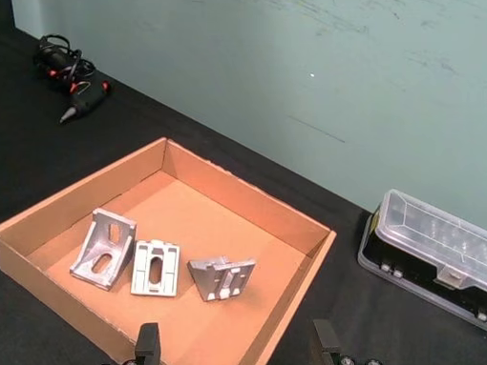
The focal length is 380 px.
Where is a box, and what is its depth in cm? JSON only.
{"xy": [184, 201], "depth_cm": 39.0}
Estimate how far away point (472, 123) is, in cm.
58.7
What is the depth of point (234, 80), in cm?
77.3
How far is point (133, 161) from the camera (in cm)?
36.5
